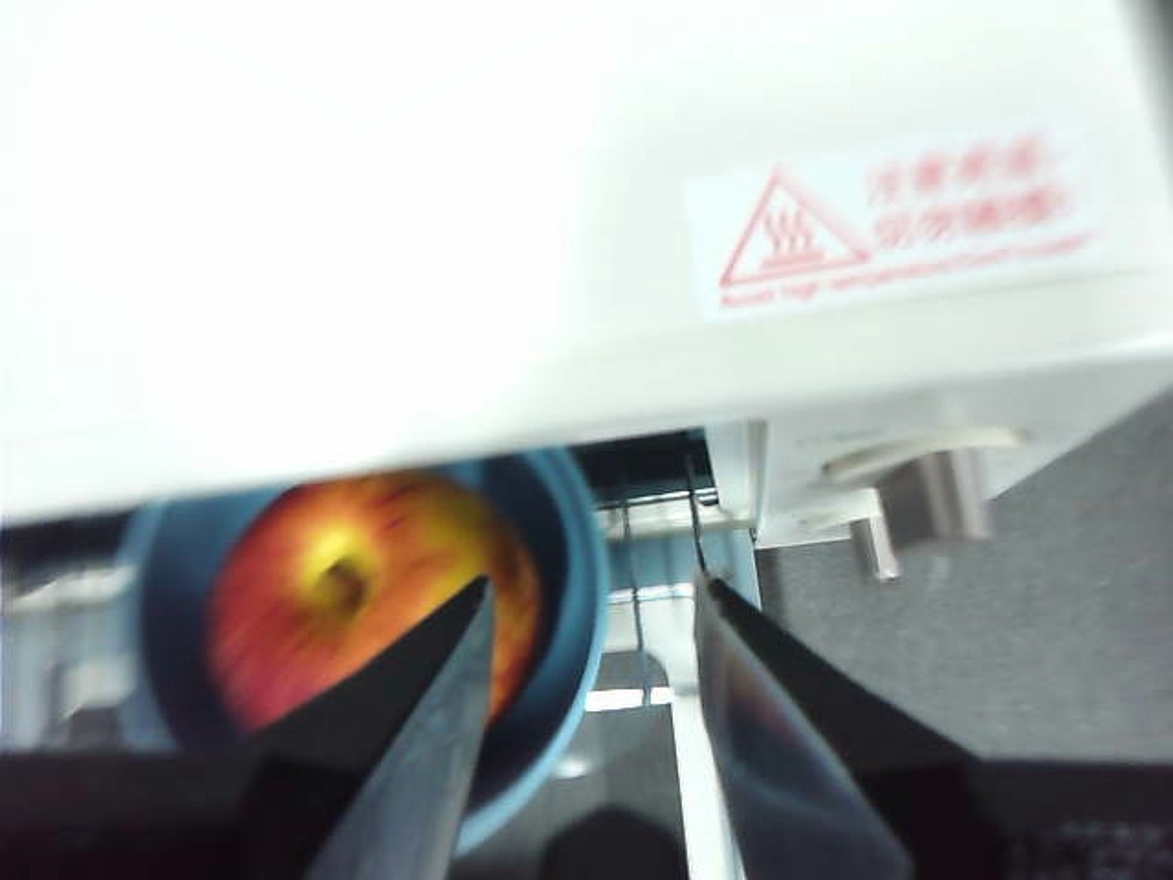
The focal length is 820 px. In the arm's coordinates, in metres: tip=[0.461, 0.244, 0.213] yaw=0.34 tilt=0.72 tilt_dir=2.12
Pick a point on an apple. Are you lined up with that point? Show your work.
Apple: at (350, 587)
Spot straight below the gripper: (676, 661)
Error right in the image ≈ -0.064 m
Error up in the image ≈ 0.009 m
Image right, in the arm's axes = (cos(yaw), sin(yaw)) = (cos(0.34), sin(0.34)) = (0.943, 0.333)
Image up, in the arm's axes = (-sin(yaw), cos(yaw)) = (-0.333, 0.943)
Move = error right * image right + error up * image up = -0.064 * (0.943, 0.333) + 0.009 * (-0.333, 0.943) = (-0.063, -0.013) m
Goal = tip + move = (0.461, 0.244) + (-0.063, -0.013) = (0.398, 0.231) m
Distance to move = sqrt((-0.063)^2 + (-0.013)^2) = 0.064 m
Lined up (within 0.02 m)? 0.064 >= 0.02, so no
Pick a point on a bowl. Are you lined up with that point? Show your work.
Bowl: at (570, 571)
Spot straight below the gripper: (676, 661)
Error right in the image ≈ -0.020 m
Error up in the image ≈ 0.016 m
Image right, in the arm's axes = (cos(yaw), sin(yaw)) = (cos(0.34), sin(0.34)) = (0.943, 0.333)
Image up, in the arm's axes = (-sin(yaw), cos(yaw)) = (-0.333, 0.943)
Move = error right * image right + error up * image up = -0.020 * (0.943, 0.333) + 0.016 * (-0.333, 0.943) = (-0.024, 0.008) m
Goal = tip + move = (0.461, 0.244) + (-0.024, 0.008) = (0.437, 0.252) m
Distance to move = sqrt((-0.024)^2 + 0.008^2) = 0.025 m
Lined up (within 0.02 m)? 0.025 >= 0.02, so no
